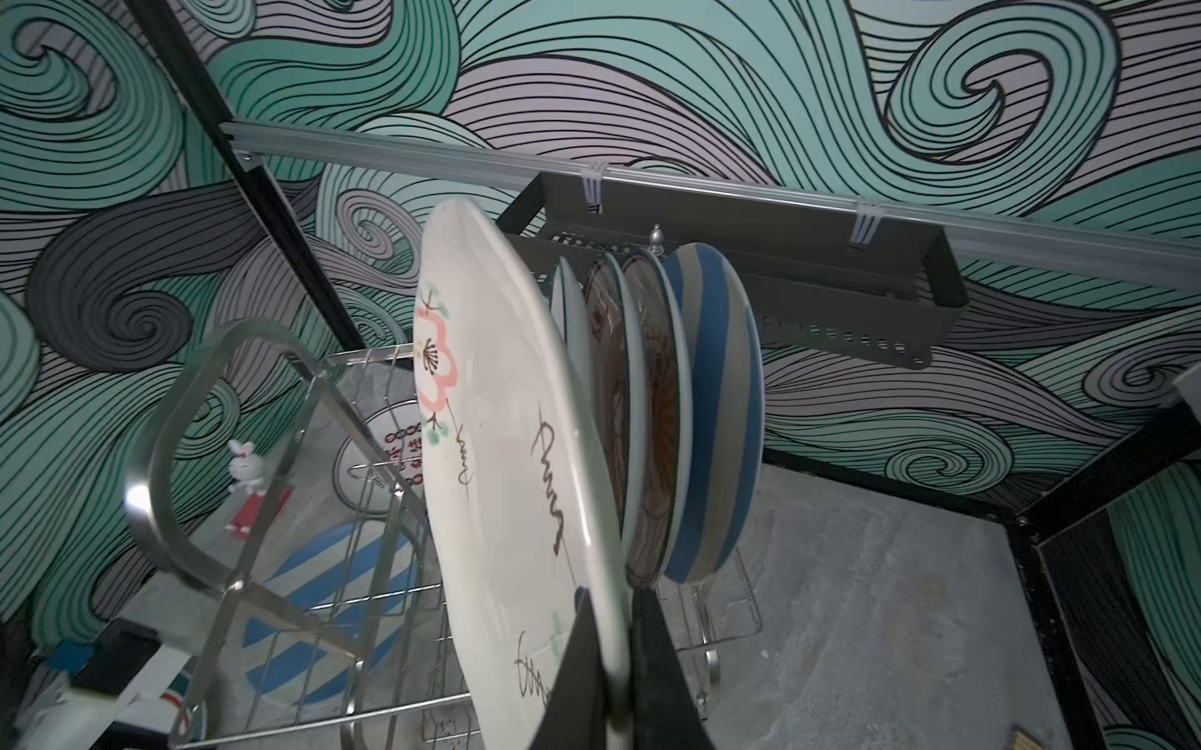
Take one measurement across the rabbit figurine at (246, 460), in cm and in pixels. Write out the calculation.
Actual size ≈ 6.7 cm
Opposite edges: (246, 442), (247, 490)
Apparent size = √((247 - 246)² + (490 - 442)²) = 48 px
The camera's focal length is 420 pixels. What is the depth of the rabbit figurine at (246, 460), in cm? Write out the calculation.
Distance = focal length × actual size / apparent size = 420 × 6.7 / 48 = 58.6 cm
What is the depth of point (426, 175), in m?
0.538
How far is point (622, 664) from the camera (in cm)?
7.3
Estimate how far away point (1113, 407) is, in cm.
48.5
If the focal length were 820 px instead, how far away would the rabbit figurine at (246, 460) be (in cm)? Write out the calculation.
Distance = focal length × actual size / apparent size = 820 × 6.7 / 48 = 114.5 cm
